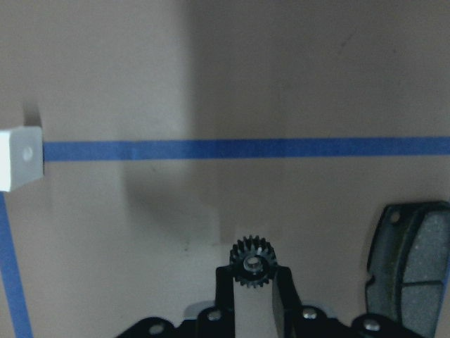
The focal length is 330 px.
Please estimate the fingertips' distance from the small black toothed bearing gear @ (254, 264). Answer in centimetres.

1.5 cm

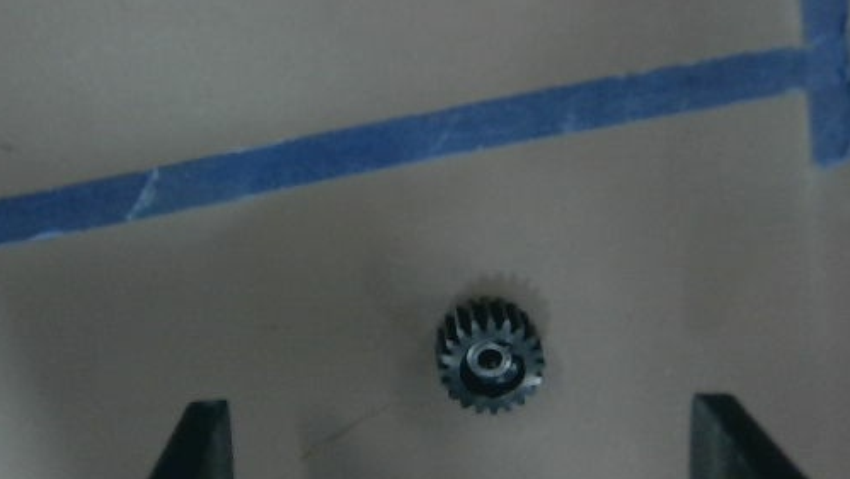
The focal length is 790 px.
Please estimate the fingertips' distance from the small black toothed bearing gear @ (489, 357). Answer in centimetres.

1.5 cm

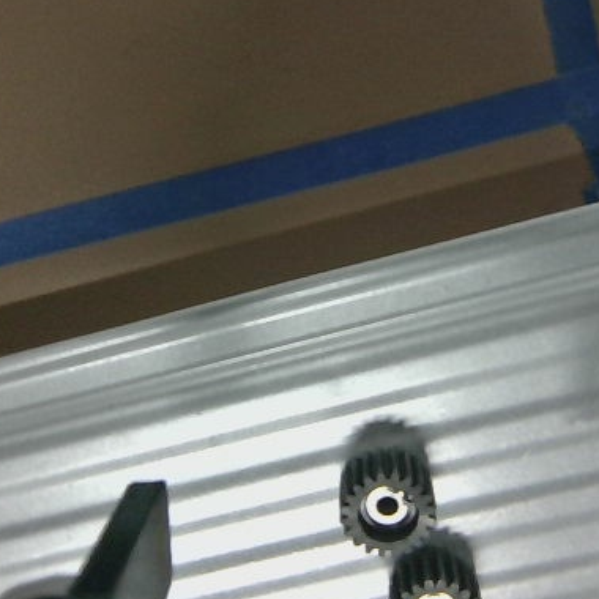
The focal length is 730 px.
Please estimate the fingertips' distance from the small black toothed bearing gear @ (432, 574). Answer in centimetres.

2.2 cm

